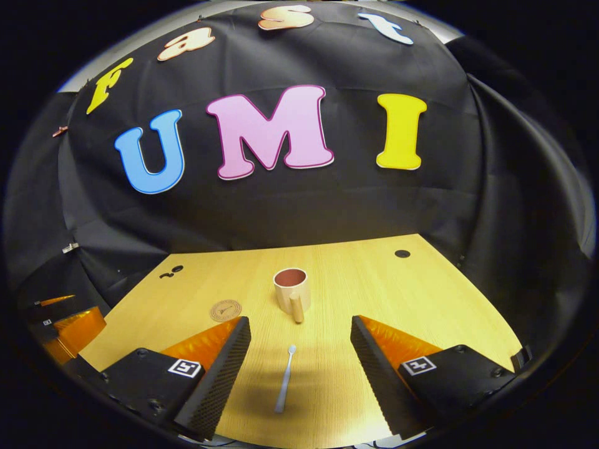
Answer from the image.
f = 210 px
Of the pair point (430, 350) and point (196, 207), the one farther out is point (196, 207).
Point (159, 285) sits 23.2 inches from the camera.
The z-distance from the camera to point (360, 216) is 27.7 inches.
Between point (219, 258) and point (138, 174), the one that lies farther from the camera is point (219, 258).
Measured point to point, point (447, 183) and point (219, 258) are 38.3 inches apart.
